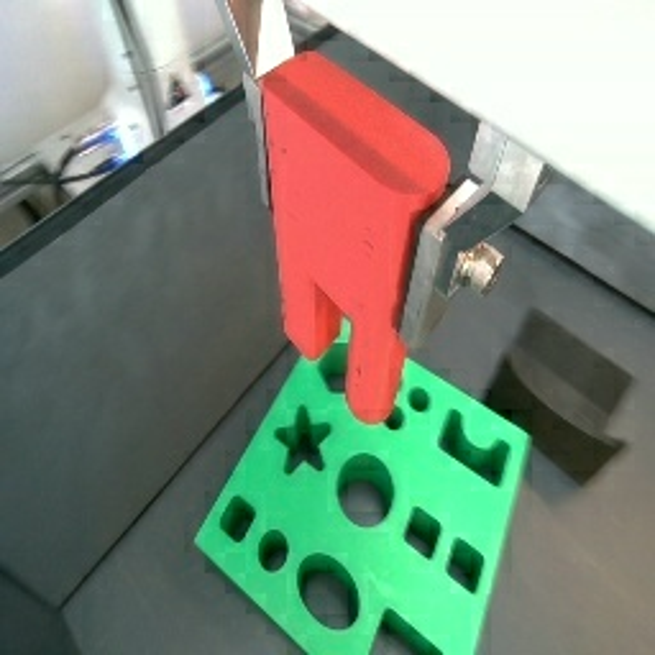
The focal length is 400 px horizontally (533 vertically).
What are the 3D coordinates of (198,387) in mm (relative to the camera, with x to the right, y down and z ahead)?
(-133, 47, 437)

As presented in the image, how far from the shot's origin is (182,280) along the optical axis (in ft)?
1.40

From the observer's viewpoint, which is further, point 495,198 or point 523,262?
point 523,262

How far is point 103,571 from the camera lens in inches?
15.18

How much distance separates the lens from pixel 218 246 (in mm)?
447

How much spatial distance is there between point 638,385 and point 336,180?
51.2 cm

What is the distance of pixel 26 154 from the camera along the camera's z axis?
0.76m

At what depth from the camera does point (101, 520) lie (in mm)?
386

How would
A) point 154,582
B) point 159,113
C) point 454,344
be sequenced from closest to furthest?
point 154,582 → point 454,344 → point 159,113

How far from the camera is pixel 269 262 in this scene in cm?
48.1

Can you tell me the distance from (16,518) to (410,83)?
0.63 metres

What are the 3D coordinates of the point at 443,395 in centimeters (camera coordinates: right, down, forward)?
(12.7, 5.0, 41.0)

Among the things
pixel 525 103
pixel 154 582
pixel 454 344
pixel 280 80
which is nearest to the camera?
pixel 525 103

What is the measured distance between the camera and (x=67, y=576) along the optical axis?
372 mm

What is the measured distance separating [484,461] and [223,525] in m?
0.26

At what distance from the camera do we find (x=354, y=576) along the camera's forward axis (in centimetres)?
33.3

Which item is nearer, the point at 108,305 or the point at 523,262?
the point at 108,305

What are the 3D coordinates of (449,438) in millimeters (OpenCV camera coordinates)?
(137, 86, 423)

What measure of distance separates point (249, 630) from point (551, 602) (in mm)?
278

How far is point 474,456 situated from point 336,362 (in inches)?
6.44

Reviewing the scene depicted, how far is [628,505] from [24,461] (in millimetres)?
580

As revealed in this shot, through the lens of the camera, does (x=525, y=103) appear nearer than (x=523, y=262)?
Yes

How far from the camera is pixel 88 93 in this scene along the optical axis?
2.646 feet
